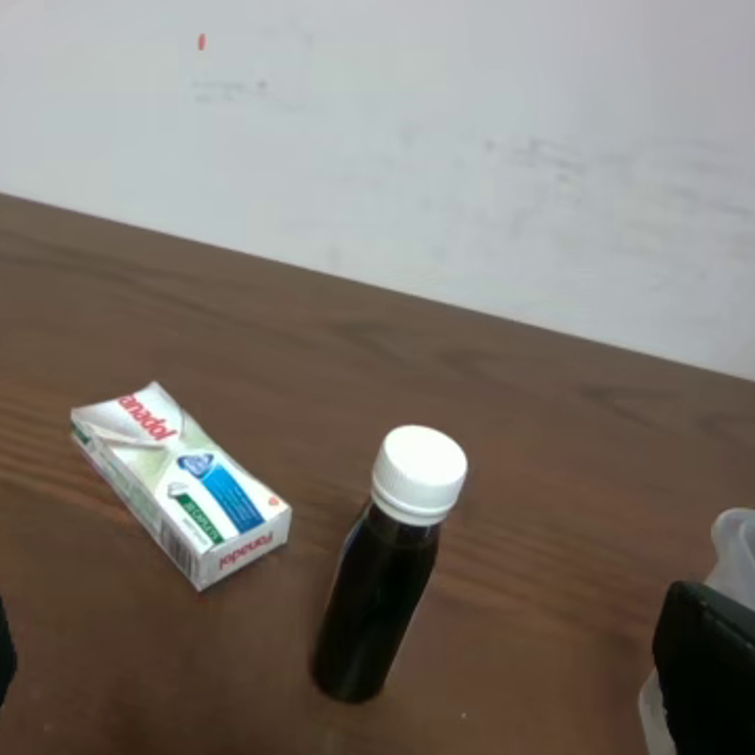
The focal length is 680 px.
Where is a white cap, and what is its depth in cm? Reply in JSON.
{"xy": [422, 460], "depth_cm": 22.2}
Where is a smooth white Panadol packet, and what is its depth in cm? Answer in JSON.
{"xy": [212, 514], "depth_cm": 29.5}
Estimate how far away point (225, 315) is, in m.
0.515
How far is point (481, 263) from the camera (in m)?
0.588
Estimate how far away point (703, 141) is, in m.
0.512
